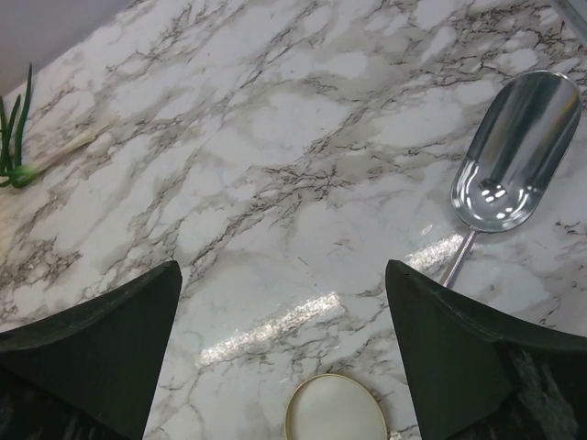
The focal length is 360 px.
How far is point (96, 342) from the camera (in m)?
0.09
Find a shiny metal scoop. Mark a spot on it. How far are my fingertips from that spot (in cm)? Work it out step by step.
Where the fingertips would meet: pixel (281, 269), depth ≈ 14.9 cm
Shiny metal scoop: pixel (525, 133), depth ≈ 25.2 cm
Ahead = object depth - fingertip depth = 25.2 - 14.9 = 10.3 cm
Right of the fingertips ≈ 16.8 cm
Down from the fingertips ≈ -8.2 cm
Straight-line distance = √(ahead² + right² + down²) = √(10.3² + 16.8² + (-8.2)²) = 21.3 cm
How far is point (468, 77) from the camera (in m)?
0.32
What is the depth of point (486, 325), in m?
0.08
